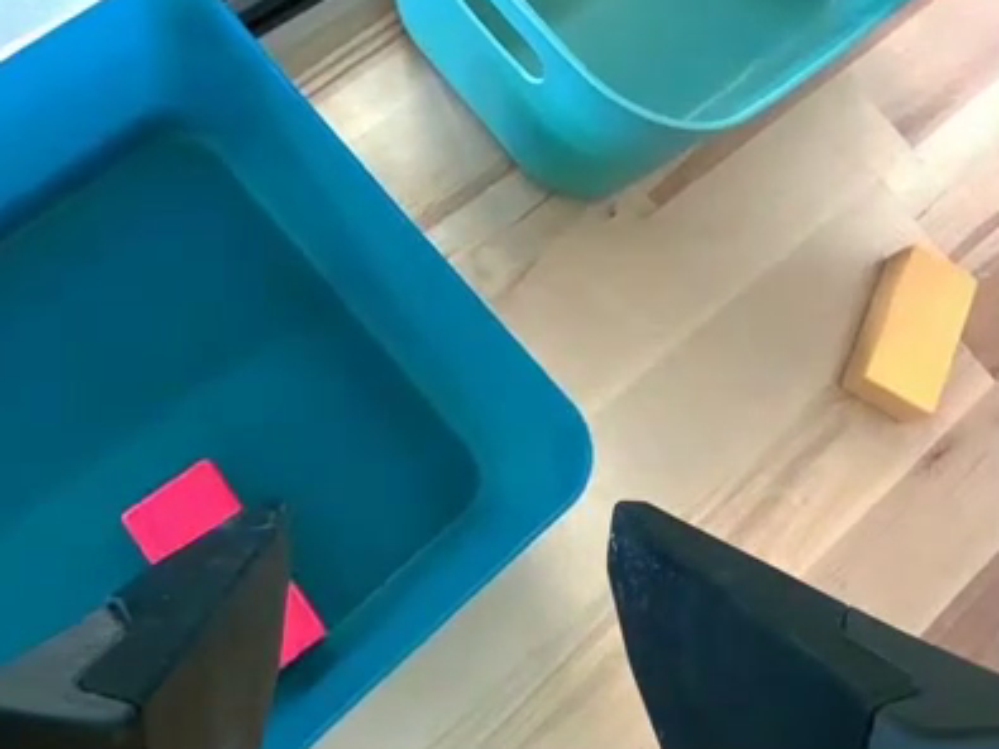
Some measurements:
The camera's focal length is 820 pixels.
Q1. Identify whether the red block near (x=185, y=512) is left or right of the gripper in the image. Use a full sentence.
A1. To bring the tool in line with the red block near (x=185, y=512), nudge it left.

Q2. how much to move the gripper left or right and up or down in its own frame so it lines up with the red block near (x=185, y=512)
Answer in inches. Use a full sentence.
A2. In the gripper's own frame, pointing the fingers straight at the red block near (x=185, y=512) calls for a shift of 2.7 inches left and 2.1 inches down.

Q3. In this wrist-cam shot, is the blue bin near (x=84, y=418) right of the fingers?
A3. Nope

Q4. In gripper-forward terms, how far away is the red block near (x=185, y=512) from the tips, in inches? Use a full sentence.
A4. In the gripper's forward direction, the gap from the tips to the red block near (x=185, y=512) measures 4.3 inches.

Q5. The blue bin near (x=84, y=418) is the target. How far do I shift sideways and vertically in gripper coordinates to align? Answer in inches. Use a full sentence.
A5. The sideways and vertical offset from the gripper's axis to the blue bin near (x=84, y=418) is 4.3 inches left and 1.6 inches down.

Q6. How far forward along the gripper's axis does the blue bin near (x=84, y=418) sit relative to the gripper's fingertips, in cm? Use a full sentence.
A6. The approach-axis offset between the TCP and the blue bin near (x=84, y=418) is 14.7 centimeters.

